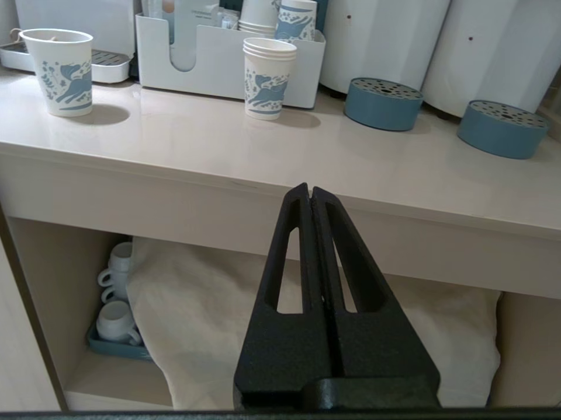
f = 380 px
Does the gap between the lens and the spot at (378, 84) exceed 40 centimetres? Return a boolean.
true
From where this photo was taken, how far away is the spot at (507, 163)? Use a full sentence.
The spot at (507, 163) has a depth from the camera of 55.1 centimetres.
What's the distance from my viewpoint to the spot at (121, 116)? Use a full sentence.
From the viewpoint of this photo, the spot at (121, 116) is 49.4 centimetres away.
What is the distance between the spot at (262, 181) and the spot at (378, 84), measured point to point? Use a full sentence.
The segment joining the spot at (262, 181) and the spot at (378, 84) has a length of 34.9 centimetres.
